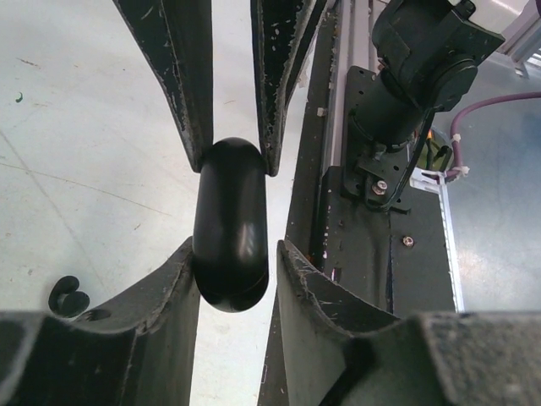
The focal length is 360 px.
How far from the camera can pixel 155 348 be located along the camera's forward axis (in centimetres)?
6.8

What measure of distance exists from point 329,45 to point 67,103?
0.342m

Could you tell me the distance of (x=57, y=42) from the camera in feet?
1.128

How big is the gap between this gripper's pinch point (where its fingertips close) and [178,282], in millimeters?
54

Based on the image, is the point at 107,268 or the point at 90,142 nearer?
the point at 107,268

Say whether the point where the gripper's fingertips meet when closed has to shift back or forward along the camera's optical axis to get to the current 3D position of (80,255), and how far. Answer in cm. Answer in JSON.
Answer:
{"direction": "forward", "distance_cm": 9.5}

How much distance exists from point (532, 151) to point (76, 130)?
52.6 centimetres

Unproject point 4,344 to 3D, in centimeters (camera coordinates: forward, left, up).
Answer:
(3.1, 2.4, -1.3)

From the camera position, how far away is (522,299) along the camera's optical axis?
1.117ft

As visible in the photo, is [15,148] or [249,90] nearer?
[15,148]

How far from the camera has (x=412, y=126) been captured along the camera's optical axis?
0.353m

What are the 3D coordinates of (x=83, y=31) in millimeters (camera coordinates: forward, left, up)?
(362, 194, 177)

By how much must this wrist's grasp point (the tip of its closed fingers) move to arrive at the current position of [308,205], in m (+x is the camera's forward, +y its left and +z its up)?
(0.191, -0.046, 0.015)

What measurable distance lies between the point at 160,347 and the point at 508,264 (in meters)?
0.381

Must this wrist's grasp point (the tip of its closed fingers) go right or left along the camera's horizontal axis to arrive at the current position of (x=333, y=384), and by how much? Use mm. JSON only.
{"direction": "right", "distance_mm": 23}

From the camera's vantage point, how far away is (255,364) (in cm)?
24.3

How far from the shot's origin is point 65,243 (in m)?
0.246

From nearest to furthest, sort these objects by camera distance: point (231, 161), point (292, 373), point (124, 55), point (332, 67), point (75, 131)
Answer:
point (292, 373) → point (231, 161) → point (75, 131) → point (124, 55) → point (332, 67)

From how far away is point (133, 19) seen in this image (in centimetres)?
9.9

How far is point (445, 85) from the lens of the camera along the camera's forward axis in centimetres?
28.4

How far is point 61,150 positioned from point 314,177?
0.744 feet

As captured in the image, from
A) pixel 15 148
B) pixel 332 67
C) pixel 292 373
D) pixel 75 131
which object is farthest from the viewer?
pixel 332 67

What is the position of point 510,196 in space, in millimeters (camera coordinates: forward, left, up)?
(416, -265, 7)

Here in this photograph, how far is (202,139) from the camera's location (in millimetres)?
131

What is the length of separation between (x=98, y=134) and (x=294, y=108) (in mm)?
202

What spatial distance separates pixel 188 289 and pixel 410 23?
0.280 meters

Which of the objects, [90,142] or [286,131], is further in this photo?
[286,131]
